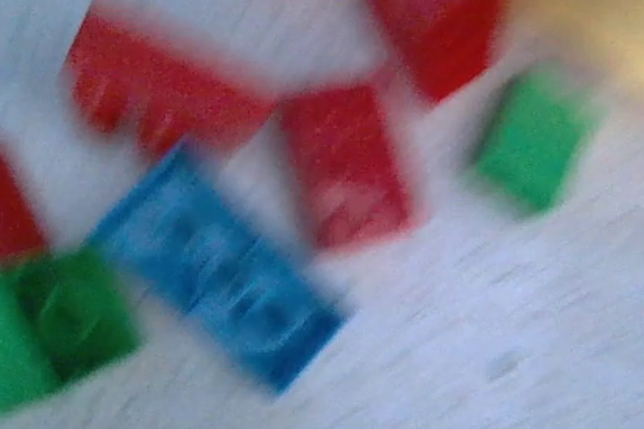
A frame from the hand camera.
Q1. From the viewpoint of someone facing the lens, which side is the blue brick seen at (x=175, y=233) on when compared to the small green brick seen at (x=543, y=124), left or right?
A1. Right

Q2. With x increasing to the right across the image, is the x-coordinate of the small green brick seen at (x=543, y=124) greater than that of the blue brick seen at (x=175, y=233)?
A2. Yes

